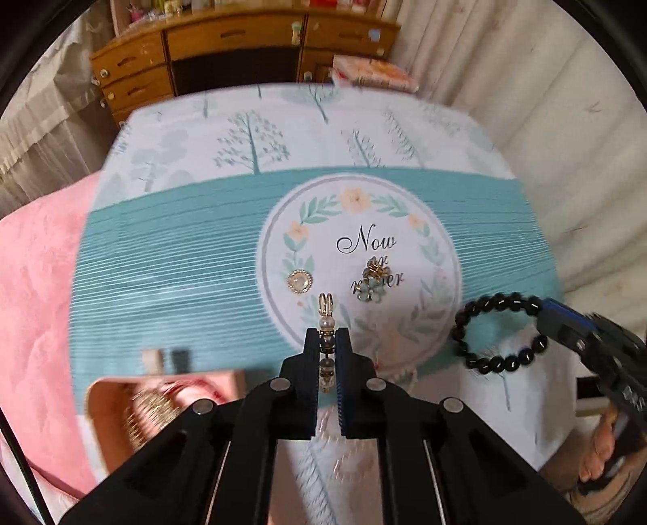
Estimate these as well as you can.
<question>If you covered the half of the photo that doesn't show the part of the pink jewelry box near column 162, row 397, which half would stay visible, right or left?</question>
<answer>Left</answer>
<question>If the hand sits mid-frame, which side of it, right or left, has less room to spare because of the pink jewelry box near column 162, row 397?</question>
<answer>Left</answer>
